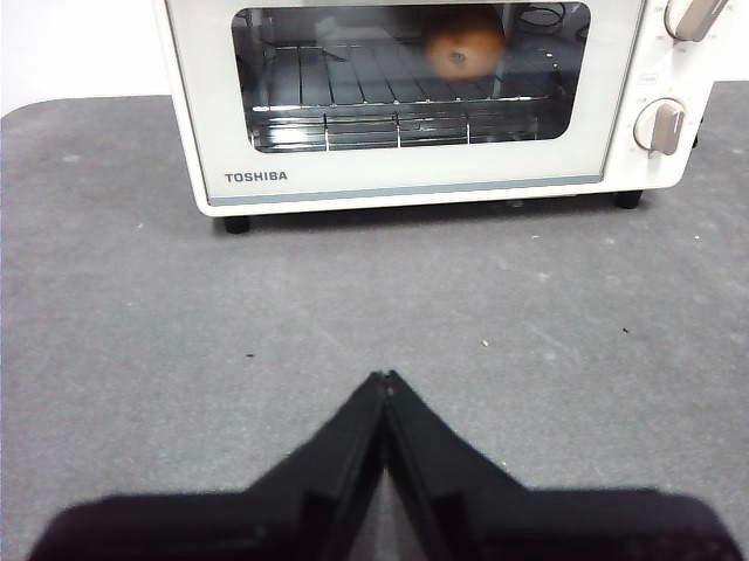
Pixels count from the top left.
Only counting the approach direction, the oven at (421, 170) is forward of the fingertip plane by 11.1in.
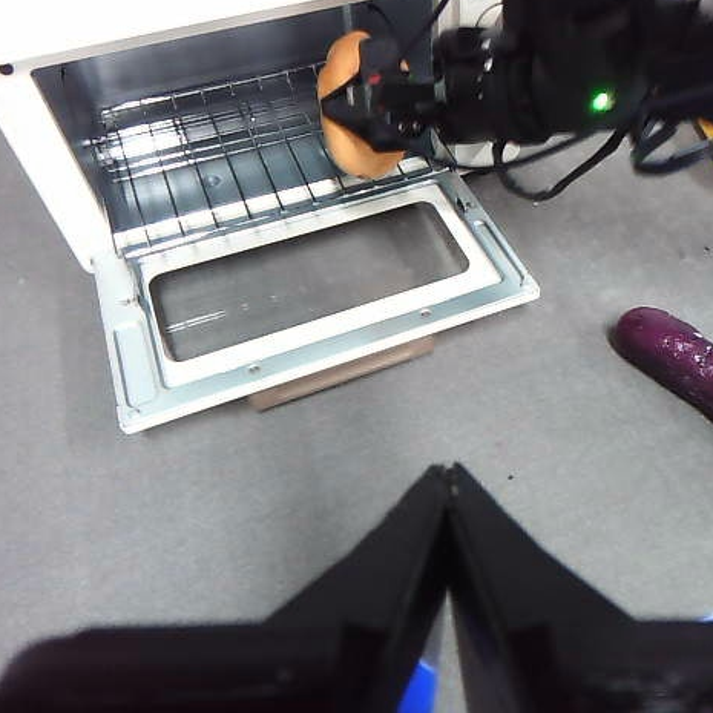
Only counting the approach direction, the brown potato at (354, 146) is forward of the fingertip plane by 16.2in.
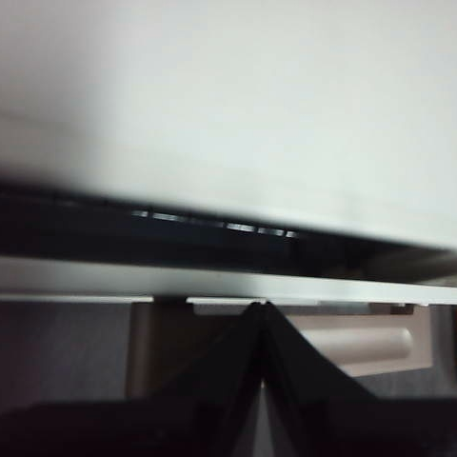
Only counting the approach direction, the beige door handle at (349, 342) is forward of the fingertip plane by 1.6in.
